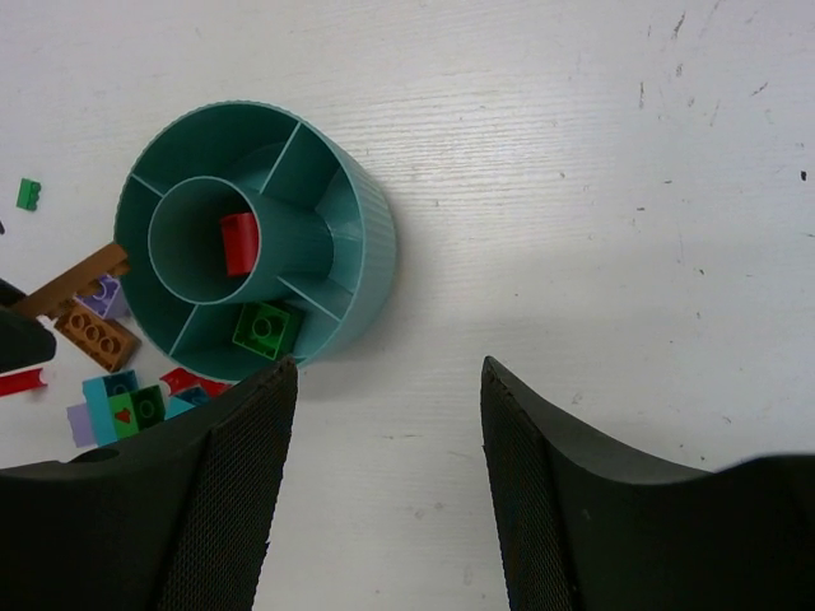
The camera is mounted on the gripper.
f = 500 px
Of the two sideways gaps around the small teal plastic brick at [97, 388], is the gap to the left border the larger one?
no
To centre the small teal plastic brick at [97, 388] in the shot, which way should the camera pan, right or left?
left
